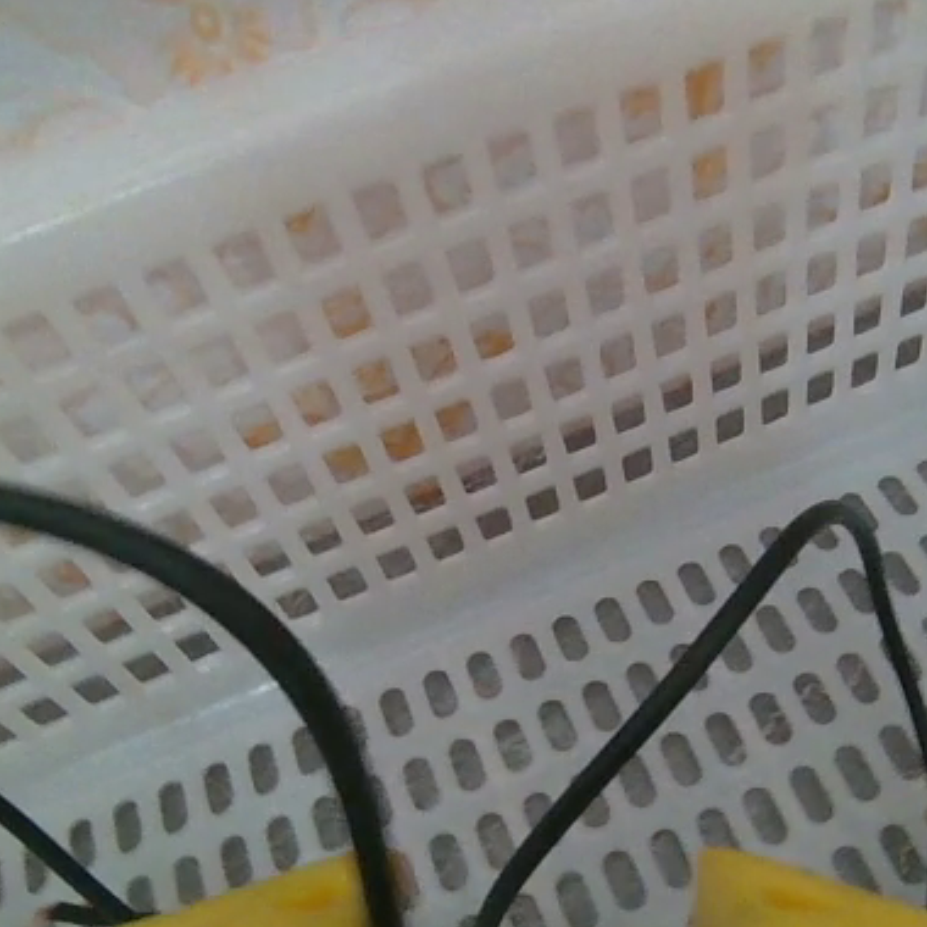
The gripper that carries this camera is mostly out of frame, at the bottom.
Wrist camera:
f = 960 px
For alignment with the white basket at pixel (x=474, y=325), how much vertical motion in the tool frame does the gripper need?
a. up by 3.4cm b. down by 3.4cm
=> a
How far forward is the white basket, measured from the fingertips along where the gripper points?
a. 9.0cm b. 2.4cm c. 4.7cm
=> a
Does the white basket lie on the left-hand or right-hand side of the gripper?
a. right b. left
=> b
